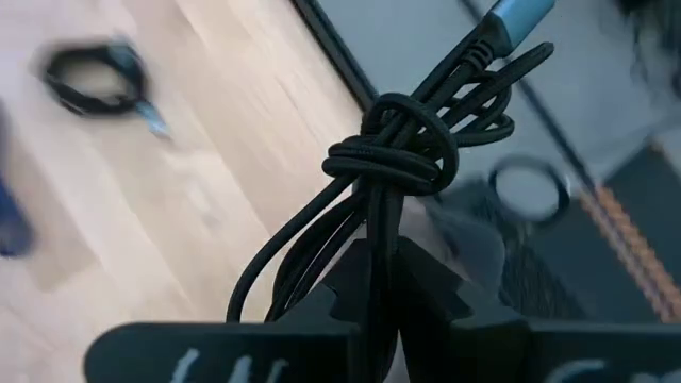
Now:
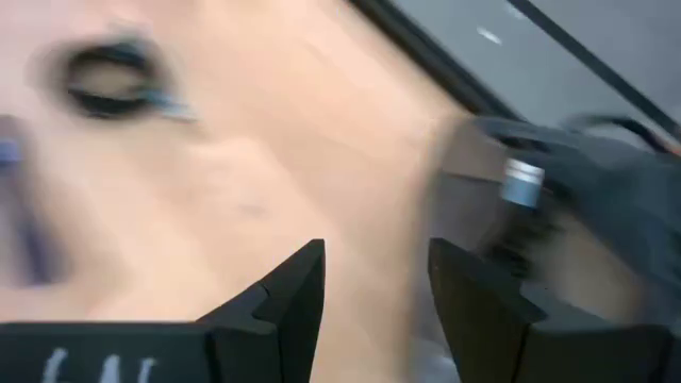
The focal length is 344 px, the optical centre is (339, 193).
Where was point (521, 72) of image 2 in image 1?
hidden
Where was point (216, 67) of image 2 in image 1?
[194, 85]
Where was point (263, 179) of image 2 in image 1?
[222, 193]
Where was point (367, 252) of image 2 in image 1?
hidden
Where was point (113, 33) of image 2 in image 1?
[98, 31]
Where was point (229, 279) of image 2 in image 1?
[182, 272]
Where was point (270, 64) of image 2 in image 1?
[243, 91]
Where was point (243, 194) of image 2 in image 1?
[203, 203]
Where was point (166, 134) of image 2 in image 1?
[140, 139]
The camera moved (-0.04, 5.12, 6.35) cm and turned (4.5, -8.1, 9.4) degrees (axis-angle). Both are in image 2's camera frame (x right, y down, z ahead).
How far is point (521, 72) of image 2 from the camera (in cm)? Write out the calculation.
In image 1: hidden, so can't triangulate
Depth by eye ~ 29.7 cm
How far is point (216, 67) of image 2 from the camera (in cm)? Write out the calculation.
In image 1: (194, 85)
Lens distortion: small
Without the rotation = (194, 85) rotated by (-4.5, 8.1, -9.4) degrees = (238, 138)
Shift in y = 138 - 67 = 71 px
Pixels from centre = 138 - 193 = -55 px
Depth = (focal length * move down - pixels from centre * move ahead) / shift = (344 * 5.12 - (-55) * 6.35) / 71 = (1761.28 - (-349.25)) / 71 = 2110.53 / 71 = 29.7 cm
